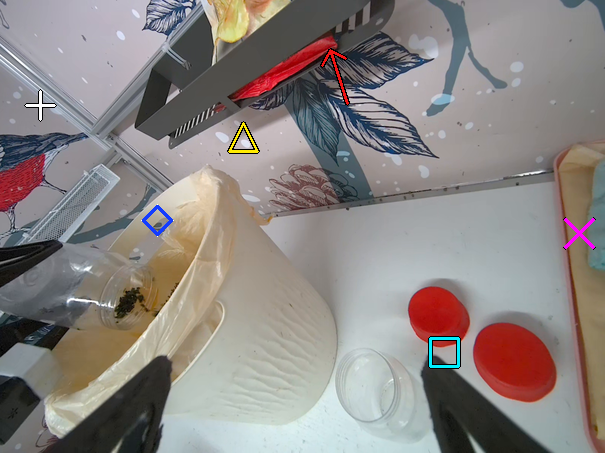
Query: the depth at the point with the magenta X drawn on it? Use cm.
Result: 32.7
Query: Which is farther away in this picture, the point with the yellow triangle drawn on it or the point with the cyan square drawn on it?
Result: point with the yellow triangle drawn on it
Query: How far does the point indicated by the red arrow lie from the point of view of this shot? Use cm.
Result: 23.4
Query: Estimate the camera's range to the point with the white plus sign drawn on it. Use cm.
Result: 61.6
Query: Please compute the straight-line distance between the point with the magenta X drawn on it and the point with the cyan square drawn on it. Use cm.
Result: 21.4
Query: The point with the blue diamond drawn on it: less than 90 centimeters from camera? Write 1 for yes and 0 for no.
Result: 1
